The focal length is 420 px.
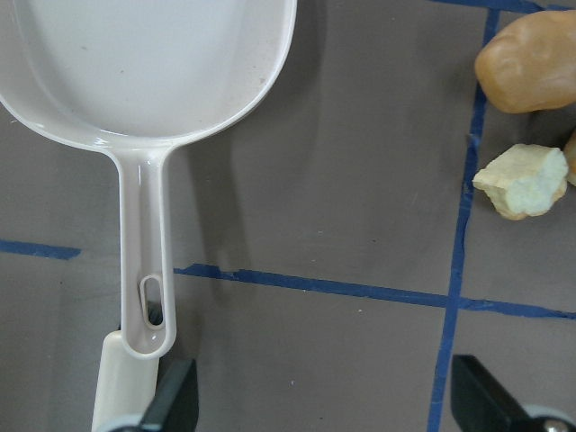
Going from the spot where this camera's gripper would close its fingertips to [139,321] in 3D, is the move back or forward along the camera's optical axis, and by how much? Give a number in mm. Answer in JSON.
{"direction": "forward", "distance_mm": 97}

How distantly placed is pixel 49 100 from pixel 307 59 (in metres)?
0.203

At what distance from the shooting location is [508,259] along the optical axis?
13.27 inches

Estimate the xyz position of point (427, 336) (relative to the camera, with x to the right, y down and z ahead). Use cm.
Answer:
(11.2, 9.8, 34.1)

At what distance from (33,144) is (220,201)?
154mm

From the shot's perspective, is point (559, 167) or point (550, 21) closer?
point (550, 21)

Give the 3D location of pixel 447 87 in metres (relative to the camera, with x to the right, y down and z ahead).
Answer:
(0.124, -0.101, 0.328)

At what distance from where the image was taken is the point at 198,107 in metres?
0.326

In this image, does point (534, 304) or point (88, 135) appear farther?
point (534, 304)

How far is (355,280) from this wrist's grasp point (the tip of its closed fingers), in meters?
0.182

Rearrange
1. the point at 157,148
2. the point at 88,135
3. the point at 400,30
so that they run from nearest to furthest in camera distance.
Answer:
the point at 157,148, the point at 88,135, the point at 400,30

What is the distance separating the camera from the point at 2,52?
297 mm

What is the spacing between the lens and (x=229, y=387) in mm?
343

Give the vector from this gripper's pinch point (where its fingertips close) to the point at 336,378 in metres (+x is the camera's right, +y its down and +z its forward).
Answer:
(0.026, 0.075, 0.183)

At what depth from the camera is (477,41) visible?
325 millimetres

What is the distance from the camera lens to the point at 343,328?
0.340 m

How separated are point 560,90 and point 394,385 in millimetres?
253

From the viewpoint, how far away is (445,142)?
1.085 feet

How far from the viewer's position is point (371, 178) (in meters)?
0.332

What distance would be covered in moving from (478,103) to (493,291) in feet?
0.495

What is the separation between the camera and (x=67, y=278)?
0.337m

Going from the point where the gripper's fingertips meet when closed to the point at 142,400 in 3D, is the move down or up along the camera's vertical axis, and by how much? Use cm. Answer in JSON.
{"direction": "down", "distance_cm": 7.2}

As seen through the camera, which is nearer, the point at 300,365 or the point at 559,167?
the point at 559,167

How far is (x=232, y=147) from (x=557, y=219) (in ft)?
0.874

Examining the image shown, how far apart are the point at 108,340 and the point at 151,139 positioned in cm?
14.8

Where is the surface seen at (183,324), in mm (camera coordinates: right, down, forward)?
(-87, 88, 340)

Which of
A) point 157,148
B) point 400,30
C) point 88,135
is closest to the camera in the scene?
point 157,148
